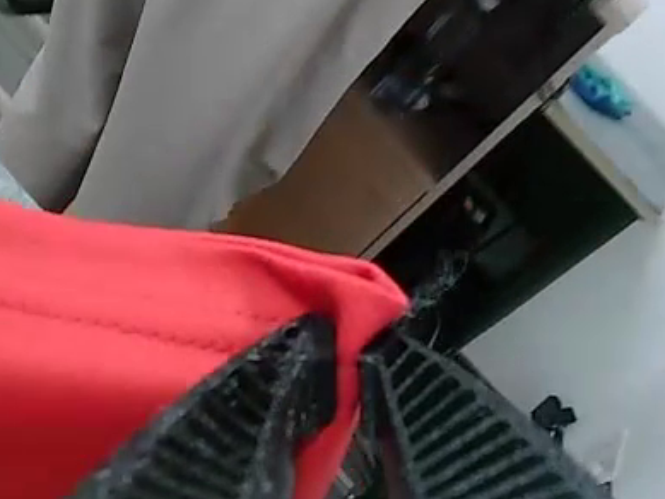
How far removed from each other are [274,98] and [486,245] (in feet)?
2.122

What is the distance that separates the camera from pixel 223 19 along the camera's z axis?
62.2cm

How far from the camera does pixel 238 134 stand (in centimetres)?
68.3

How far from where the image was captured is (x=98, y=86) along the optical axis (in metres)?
0.742

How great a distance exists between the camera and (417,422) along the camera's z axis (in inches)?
4.14

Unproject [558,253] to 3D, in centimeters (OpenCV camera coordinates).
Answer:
(35.2, 0.7, 119.3)

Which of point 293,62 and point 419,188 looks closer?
point 293,62

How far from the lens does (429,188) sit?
93.7cm

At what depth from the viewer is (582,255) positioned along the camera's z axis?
117.9 cm

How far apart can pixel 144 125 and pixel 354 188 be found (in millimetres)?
328

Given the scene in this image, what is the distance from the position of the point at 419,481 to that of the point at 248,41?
56.5 cm

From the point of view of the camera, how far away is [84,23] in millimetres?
705

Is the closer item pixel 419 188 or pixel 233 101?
pixel 233 101

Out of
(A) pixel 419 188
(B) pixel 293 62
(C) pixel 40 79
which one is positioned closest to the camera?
(B) pixel 293 62

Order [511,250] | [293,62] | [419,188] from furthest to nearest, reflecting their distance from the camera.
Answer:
[511,250]
[419,188]
[293,62]

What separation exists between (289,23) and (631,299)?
818 millimetres

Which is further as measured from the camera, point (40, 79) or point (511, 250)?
point (511, 250)

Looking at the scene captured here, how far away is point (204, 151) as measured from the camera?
69.6 centimetres

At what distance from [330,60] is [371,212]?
0.337 metres

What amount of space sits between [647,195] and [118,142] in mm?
684

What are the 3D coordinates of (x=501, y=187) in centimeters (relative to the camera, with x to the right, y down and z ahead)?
(25.6, -9.4, 115.6)

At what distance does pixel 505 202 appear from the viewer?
117.0 cm

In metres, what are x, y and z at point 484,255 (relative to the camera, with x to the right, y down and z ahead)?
(0.244, 0.010, 1.235)
